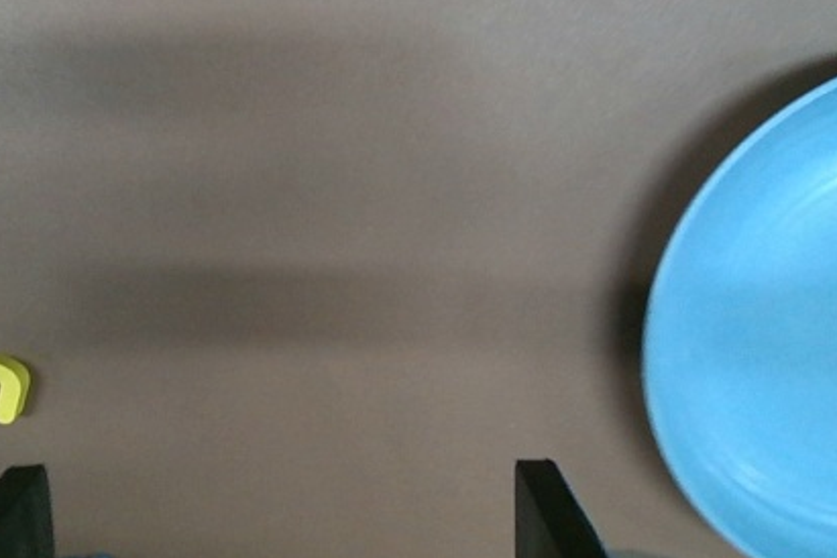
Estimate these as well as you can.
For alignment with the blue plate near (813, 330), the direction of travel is right.
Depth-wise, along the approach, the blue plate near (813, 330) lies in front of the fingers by 11 cm.
